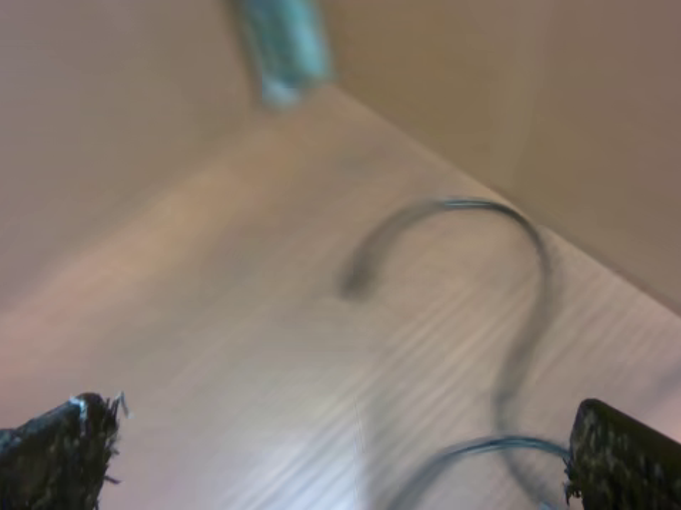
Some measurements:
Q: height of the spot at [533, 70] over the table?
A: 111 millimetres
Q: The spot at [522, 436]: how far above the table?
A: 0 millimetres
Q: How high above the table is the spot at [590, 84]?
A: 119 millimetres
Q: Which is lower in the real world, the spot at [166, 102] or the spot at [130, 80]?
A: the spot at [166, 102]
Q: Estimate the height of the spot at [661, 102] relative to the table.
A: 127 millimetres
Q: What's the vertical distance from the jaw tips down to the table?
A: 193 millimetres
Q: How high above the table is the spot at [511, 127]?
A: 66 millimetres
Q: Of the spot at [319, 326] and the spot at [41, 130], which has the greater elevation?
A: the spot at [41, 130]
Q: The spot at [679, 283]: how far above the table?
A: 26 millimetres
